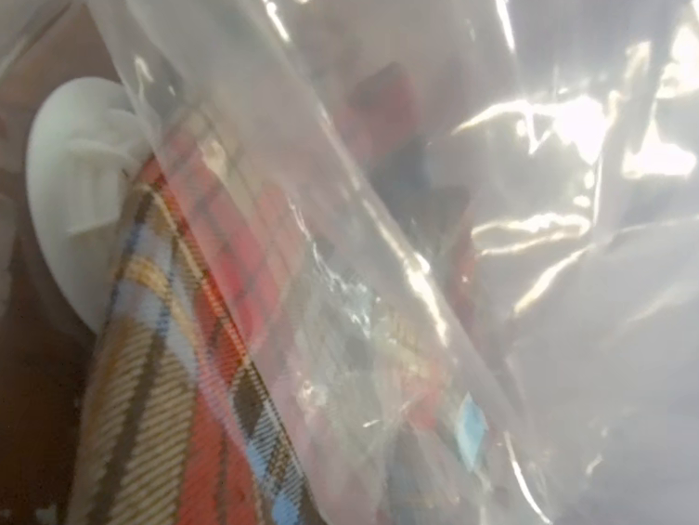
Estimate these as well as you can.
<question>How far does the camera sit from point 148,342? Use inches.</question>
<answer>Roughly 3.4 in from the viewpoint.</answer>
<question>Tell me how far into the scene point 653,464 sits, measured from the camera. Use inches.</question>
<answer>I'd say 17.0 in.</answer>
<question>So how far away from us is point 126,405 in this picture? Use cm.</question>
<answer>The camera is 7.9 cm from point 126,405.</answer>
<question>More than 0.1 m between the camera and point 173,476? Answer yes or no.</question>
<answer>No.</answer>
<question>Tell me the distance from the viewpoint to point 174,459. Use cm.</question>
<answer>Estimated at 7.7 cm.</answer>
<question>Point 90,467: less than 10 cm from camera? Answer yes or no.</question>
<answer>Yes.</answer>
